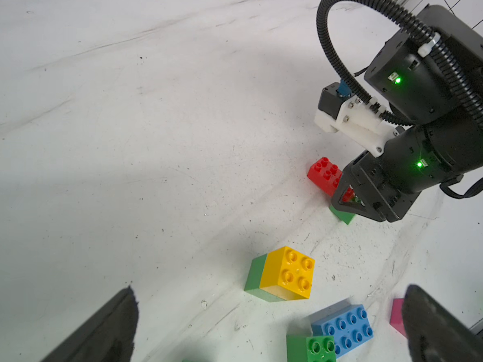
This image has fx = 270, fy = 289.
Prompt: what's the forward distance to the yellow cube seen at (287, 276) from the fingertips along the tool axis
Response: 94 mm

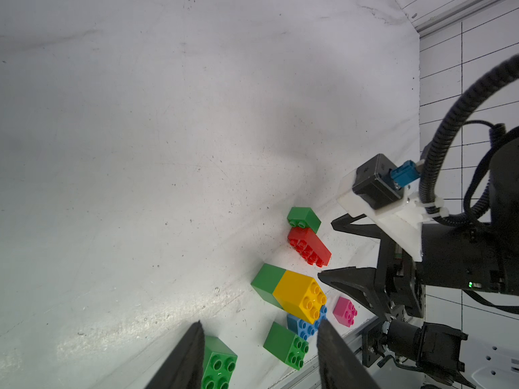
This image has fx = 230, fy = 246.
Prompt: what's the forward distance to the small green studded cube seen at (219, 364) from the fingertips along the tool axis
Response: 58 mm

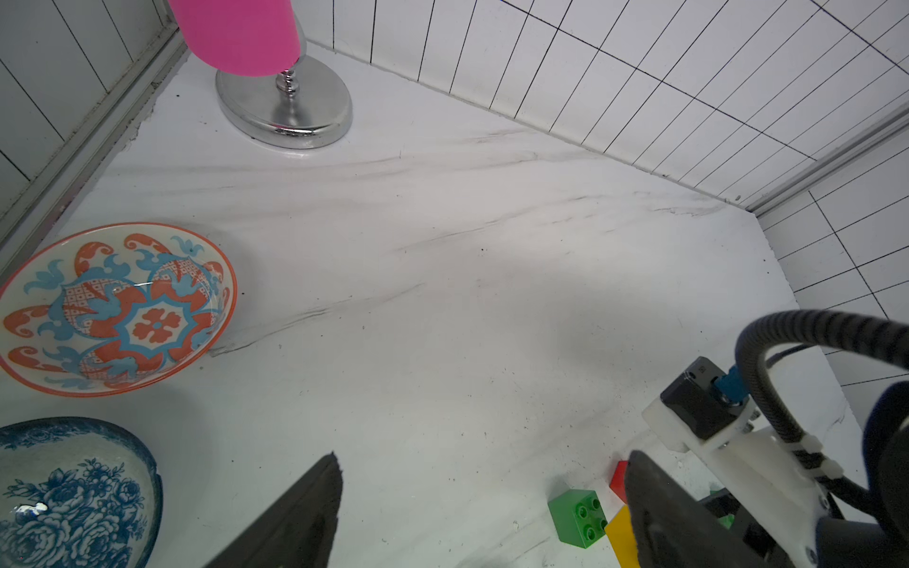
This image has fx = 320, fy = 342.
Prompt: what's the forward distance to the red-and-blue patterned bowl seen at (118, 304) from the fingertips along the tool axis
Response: 151 mm

